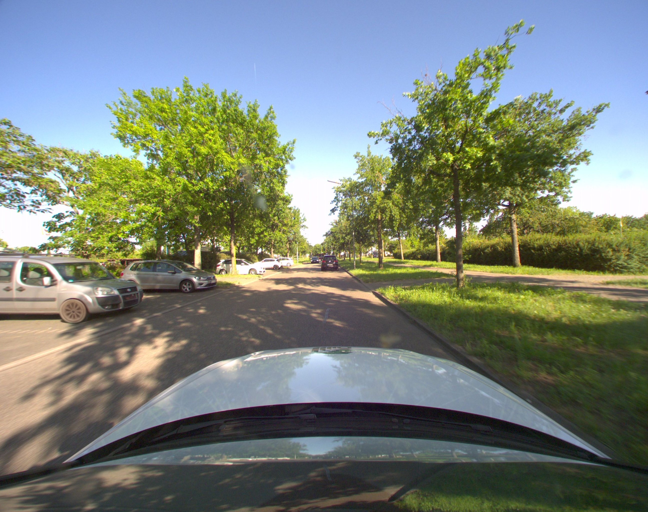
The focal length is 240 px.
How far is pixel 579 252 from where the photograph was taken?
1370 centimetres

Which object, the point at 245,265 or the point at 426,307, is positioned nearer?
the point at 426,307

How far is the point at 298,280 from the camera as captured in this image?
15094mm

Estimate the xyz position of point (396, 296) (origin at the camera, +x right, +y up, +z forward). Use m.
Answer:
(2.19, -1.35, 7.85)

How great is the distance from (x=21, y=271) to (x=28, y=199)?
359 inches

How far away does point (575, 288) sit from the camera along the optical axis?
7665 mm

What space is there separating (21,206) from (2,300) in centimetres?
943

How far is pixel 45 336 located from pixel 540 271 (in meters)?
19.0

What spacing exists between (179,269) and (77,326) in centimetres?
564

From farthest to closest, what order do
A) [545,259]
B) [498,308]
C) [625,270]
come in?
1. [545,259]
2. [625,270]
3. [498,308]

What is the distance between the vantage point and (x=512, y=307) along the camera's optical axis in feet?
18.5

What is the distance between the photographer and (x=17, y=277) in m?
6.99

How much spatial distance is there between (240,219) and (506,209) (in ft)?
68.0

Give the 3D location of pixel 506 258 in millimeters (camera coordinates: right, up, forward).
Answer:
(14653, -299, 19984)

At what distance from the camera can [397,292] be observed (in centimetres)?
791

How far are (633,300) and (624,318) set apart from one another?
70.7 inches

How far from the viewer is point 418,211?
62.1 feet

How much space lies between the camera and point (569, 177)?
476 inches

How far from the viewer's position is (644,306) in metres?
5.02

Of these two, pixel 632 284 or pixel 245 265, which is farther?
pixel 245 265

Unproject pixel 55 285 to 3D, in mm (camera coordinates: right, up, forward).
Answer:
(-7218, -796, 6420)

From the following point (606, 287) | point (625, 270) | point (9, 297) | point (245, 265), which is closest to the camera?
point (9, 297)

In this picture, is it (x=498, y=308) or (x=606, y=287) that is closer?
(x=498, y=308)
